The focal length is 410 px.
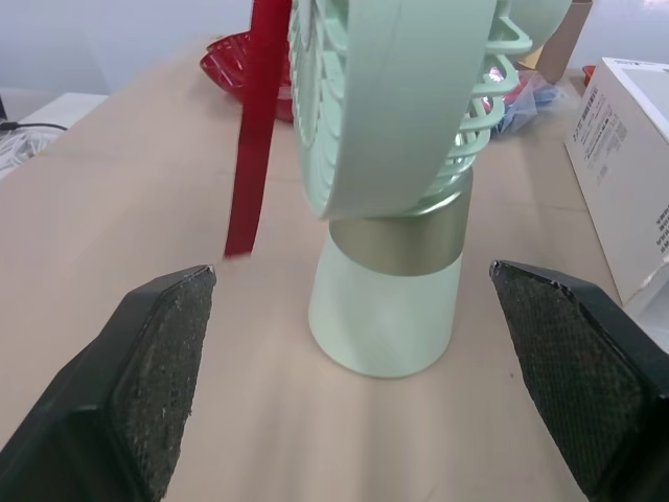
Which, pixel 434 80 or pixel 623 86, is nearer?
pixel 434 80

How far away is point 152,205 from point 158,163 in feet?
0.194

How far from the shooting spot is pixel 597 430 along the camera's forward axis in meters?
0.065

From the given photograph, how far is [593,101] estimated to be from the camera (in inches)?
13.90

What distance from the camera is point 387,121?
0.268 feet

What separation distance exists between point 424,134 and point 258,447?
0.484 feet

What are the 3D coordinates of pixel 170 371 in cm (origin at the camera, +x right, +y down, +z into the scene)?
(-2.9, 2.1, 7.2)

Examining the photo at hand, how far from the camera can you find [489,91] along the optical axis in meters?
0.088

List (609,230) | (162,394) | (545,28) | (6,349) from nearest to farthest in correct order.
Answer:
(162,394) → (545,28) → (6,349) → (609,230)

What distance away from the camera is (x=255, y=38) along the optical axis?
0.386ft

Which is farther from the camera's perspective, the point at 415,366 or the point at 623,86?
the point at 623,86

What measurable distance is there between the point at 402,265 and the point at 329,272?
0.129ft

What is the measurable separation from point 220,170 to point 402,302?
0.215 metres

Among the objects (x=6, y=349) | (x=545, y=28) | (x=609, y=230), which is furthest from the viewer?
(x=609, y=230)

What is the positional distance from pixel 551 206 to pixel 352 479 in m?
0.263

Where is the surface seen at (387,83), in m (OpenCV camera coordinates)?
(0.010, -0.032, 0.077)

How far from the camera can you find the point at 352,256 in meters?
0.173

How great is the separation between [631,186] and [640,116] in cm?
5.0

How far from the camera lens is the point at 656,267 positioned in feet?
0.740

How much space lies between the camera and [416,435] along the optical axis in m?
0.180

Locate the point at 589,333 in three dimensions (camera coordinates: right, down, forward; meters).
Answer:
(0.042, 0.014, 0.067)

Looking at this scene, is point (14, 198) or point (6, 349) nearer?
point (6, 349)

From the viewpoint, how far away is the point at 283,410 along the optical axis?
7.25 inches
